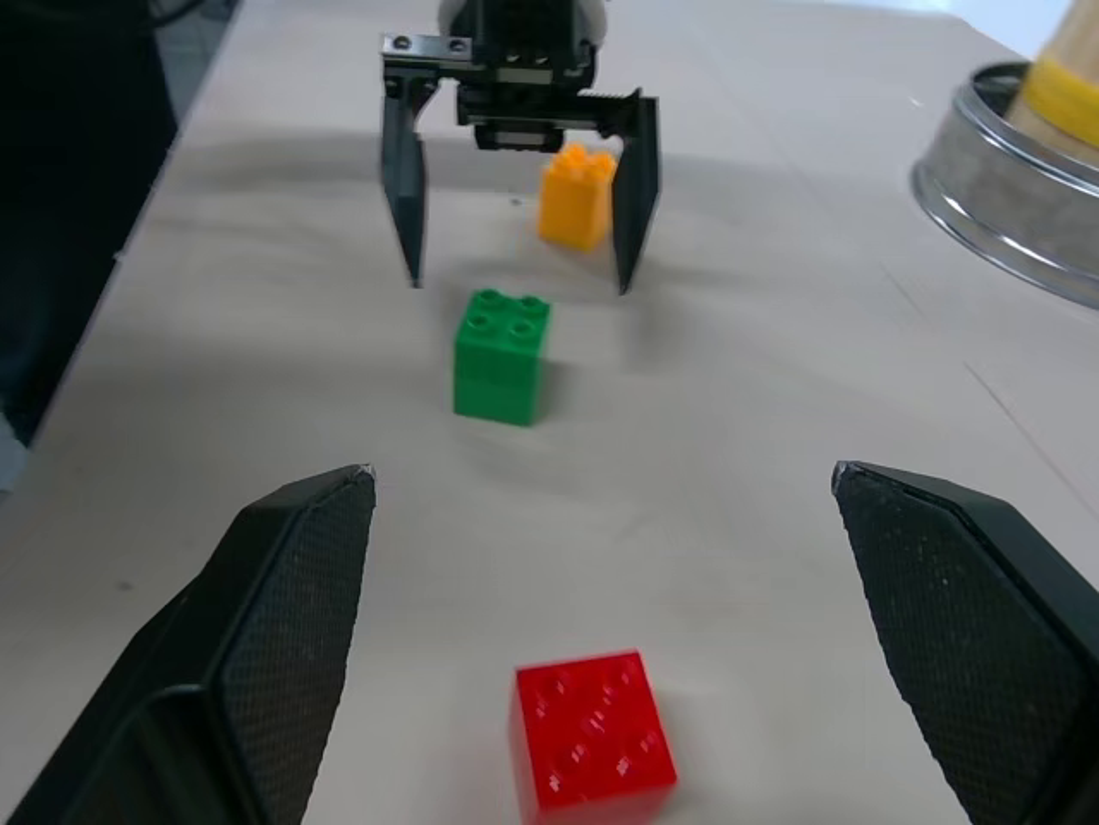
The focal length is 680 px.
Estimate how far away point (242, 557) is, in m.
0.07
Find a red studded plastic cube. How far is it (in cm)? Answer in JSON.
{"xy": [593, 763], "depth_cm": 14.2}
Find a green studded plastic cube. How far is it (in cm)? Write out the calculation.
Location: (502, 334)
Endpoints: (491, 418), (507, 295)
Size in the image = sqrt((507 - 491)**2 + (418 - 295)**2) = 124 px
True size ~ 4.4 cm
Distance = focal length * true size / size in the image = 680 * 4.4 / 124 = 24.1 cm
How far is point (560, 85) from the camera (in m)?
0.24
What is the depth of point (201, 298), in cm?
27.7
